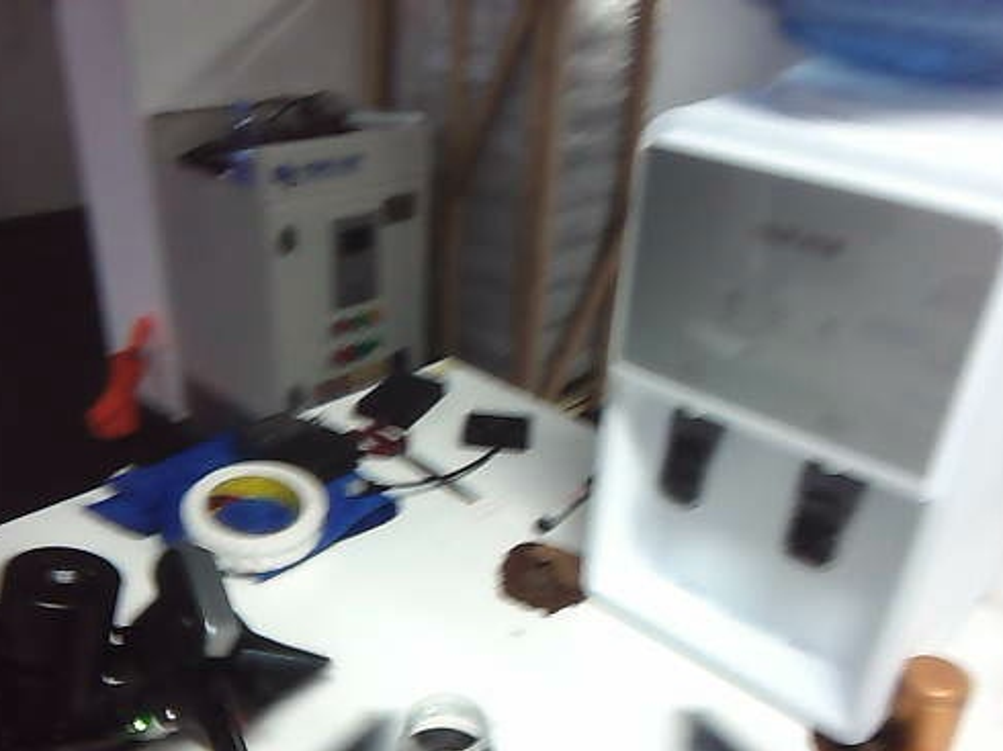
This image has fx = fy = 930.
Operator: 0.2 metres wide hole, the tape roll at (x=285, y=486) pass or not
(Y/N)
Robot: Y
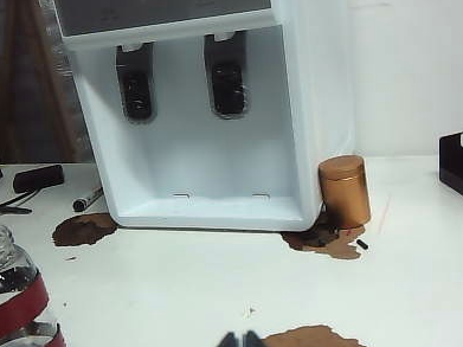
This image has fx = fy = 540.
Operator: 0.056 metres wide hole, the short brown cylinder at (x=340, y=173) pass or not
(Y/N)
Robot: Y
